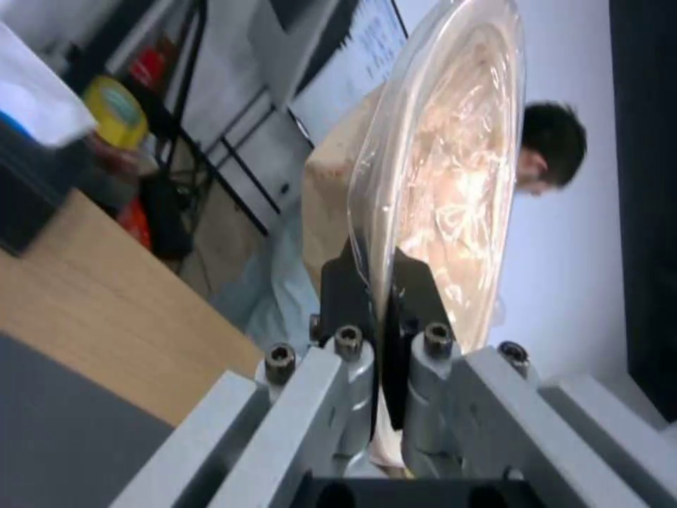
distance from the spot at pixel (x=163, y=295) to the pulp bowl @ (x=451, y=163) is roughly 0.62m
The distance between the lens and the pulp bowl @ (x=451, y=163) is 0.18m.
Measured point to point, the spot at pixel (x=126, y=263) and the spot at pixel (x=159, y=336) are 0.12m apart.
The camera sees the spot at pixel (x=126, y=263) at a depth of 0.61m.
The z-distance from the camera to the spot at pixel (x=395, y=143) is 0.12m.
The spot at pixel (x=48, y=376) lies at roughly 0.42m from the camera.
